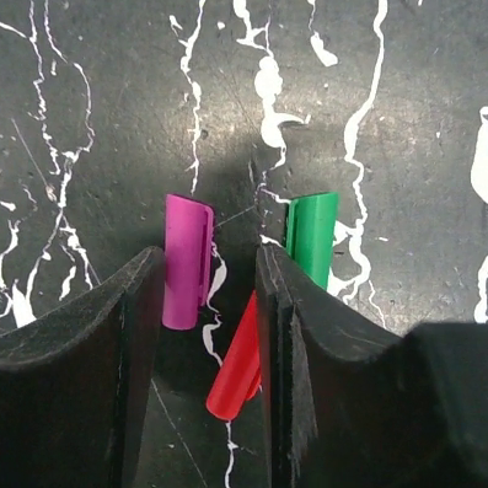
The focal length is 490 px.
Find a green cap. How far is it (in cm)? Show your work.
Location: (312, 212)
Edges: (286, 235), (333, 241)
Size in pixels = √((333 − 286)² + (241 − 235)²) = 47 px
True size ≈ 1.4 cm
Depth = focal length × true size ÷ size in pixels = 490 × 1.4 ÷ 47 = 14.6 cm
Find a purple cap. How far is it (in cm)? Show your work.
Location: (189, 218)
Edges: (186, 328), (190, 199)
Size in pixels = √((190 − 186)² + (328 − 199)²) = 129 px
True size ≈ 4.2 cm
Depth = focal length × true size ÷ size in pixels = 490 × 4.2 ÷ 129 = 16.0 cm
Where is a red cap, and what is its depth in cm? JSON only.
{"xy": [239, 377], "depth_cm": 15.3}
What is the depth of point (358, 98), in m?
0.15
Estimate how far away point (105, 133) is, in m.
0.16
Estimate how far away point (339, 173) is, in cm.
15.6
